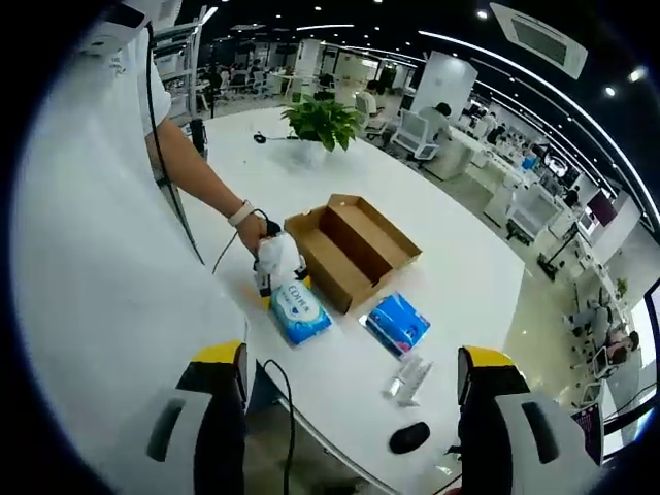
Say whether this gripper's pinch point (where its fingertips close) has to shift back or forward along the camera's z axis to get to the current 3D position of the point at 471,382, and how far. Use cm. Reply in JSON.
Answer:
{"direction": "back", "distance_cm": 6.6}

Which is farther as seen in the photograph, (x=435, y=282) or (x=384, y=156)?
(x=384, y=156)

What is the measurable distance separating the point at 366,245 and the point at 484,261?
380 millimetres

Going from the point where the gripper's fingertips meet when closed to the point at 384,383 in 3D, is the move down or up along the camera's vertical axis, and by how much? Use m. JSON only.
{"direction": "down", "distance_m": 0.193}

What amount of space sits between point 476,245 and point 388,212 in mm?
304

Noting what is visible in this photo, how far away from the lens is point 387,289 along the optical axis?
48.1 cm

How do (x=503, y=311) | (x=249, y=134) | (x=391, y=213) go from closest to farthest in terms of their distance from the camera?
(x=503, y=311), (x=391, y=213), (x=249, y=134)

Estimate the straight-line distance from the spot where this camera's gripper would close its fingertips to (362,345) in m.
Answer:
0.299

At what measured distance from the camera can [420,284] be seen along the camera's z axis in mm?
494

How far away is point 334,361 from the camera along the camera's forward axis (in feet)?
1.224

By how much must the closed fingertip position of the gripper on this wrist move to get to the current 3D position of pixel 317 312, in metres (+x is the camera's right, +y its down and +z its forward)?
(-0.060, 0.057, 0.257)

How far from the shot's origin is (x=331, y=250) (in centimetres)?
52.2

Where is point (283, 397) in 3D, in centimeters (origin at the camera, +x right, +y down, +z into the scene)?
(-11.2, 27.0, 32.5)

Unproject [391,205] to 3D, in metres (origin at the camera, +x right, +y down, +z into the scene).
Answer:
(0.149, -0.144, 0.666)

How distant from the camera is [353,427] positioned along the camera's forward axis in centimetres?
29.4

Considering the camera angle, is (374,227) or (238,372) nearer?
(238,372)

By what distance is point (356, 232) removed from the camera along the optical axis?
19.24 inches

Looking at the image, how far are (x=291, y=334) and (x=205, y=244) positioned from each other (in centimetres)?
36.0

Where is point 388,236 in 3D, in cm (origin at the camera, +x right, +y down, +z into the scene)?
(11.2, -3.7, 54.1)

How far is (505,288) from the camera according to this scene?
500 millimetres

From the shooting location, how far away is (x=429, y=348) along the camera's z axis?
397mm

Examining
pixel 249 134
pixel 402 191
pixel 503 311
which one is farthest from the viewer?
pixel 249 134

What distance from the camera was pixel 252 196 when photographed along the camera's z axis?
0.649m

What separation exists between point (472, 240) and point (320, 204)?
493mm

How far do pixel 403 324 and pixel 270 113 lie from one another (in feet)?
5.035

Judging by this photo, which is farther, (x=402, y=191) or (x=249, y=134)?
(x=249, y=134)

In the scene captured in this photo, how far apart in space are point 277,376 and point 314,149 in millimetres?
871
